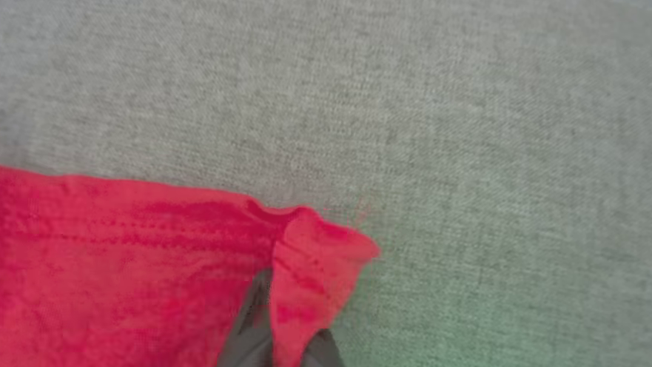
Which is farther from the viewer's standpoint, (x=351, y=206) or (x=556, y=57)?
(x=556, y=57)

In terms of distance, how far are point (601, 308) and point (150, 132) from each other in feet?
0.502

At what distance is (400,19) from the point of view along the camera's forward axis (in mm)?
144

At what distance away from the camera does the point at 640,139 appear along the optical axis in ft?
0.452

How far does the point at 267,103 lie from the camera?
0.128m

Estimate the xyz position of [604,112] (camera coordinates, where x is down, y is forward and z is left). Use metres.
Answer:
(-0.024, 0.140, -0.095)

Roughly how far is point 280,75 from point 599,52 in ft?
0.381

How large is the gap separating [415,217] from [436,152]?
24 millimetres

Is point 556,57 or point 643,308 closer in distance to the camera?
point 643,308

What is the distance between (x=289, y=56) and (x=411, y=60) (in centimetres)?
4.3

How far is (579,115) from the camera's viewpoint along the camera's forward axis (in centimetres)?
13.8

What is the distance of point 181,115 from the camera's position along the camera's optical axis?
0.124 metres

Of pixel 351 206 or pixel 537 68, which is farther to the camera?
pixel 537 68

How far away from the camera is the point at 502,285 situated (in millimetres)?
117

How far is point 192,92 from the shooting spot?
0.126 meters

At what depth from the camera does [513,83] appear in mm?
140

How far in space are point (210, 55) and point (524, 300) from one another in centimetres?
13.0

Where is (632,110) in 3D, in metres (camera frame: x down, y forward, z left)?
(-0.025, 0.141, -0.105)

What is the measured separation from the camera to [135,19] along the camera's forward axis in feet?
0.431

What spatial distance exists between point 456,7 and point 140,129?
0.123 meters

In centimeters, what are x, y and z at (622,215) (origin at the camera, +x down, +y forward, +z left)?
(1.1, 12.8, -9.4)
